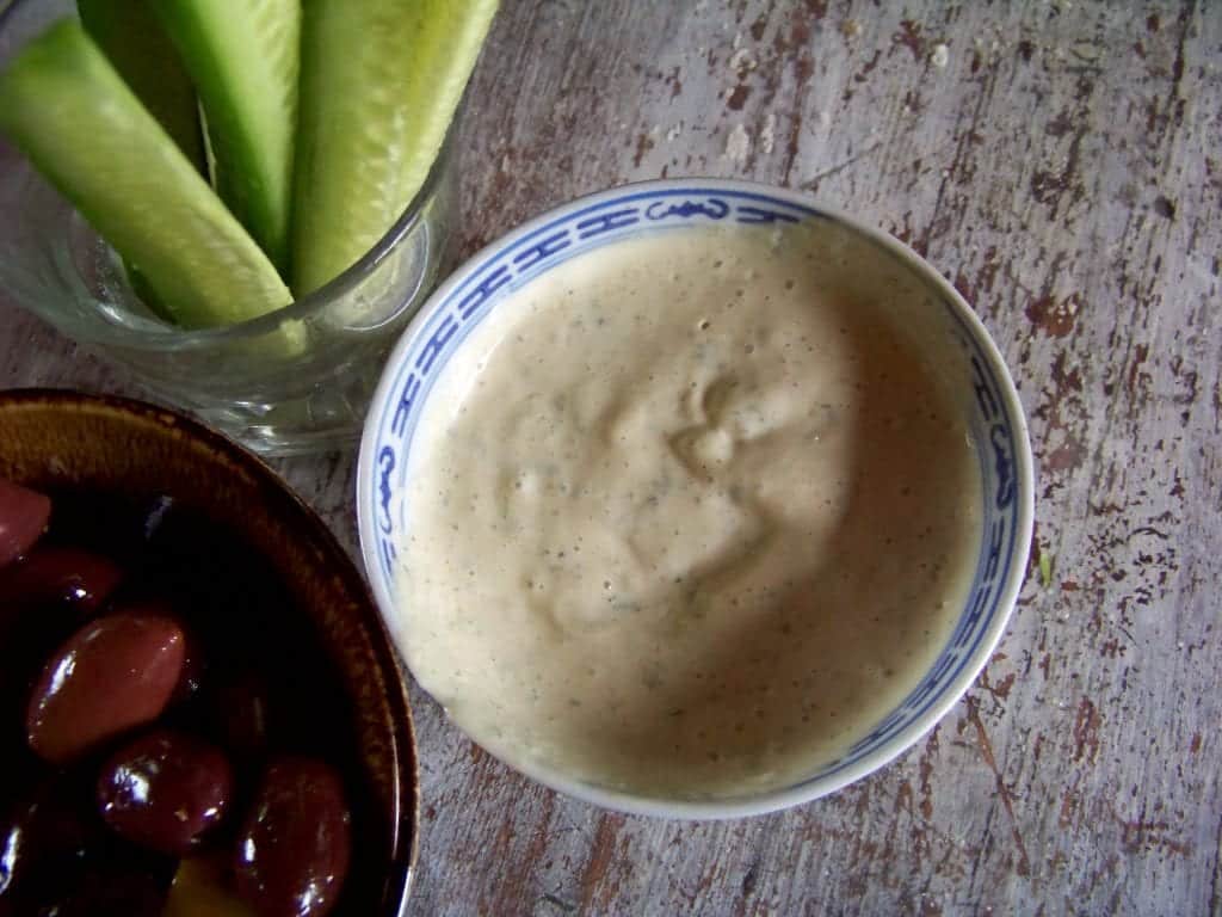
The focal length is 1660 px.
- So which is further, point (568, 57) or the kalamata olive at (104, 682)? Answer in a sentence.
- Point (568, 57) is further.
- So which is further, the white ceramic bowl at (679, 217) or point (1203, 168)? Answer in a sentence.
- Point (1203, 168) is further.
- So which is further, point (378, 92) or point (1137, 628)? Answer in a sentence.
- Point (1137, 628) is further.
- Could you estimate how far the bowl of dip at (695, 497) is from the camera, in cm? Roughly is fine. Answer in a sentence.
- Its depth is about 26cm.
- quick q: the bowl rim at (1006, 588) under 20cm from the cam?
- No
